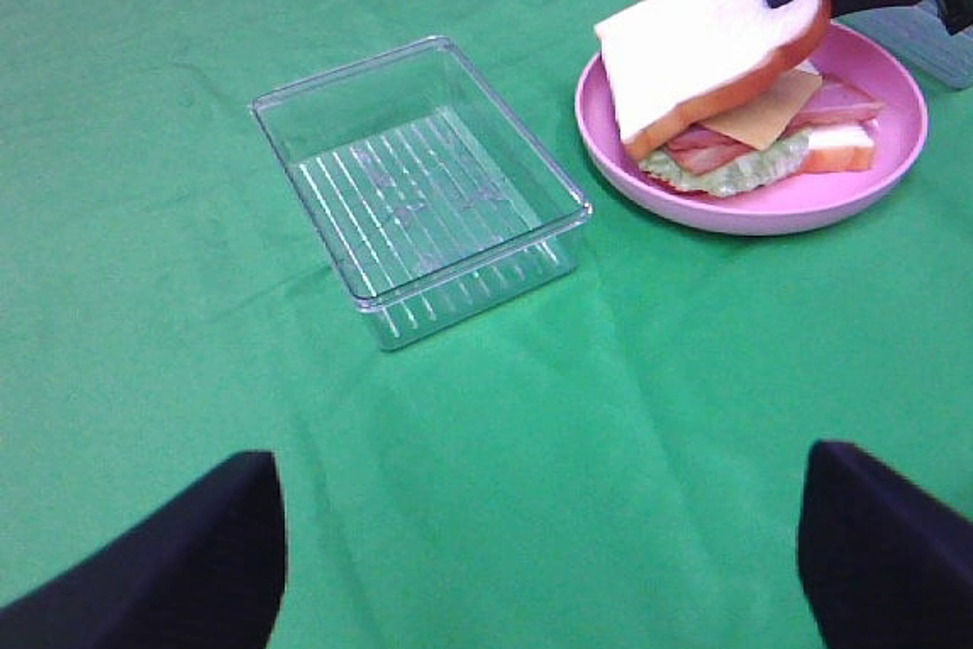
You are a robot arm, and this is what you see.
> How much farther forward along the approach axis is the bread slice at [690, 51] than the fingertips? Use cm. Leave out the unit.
39.2
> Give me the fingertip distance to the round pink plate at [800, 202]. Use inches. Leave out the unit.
16.1
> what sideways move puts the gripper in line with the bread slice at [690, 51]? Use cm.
9.2 to the right
